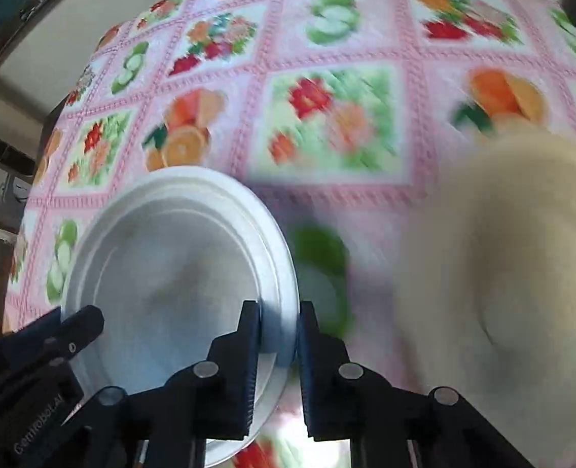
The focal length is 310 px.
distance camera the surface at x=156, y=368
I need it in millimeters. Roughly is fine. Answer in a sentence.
Its depth is about 158 millimeters.
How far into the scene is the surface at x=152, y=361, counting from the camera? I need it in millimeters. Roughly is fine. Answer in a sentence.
The depth is 160 millimeters.
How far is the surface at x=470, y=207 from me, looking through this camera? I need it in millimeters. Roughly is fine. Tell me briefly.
Roughly 149 millimeters.
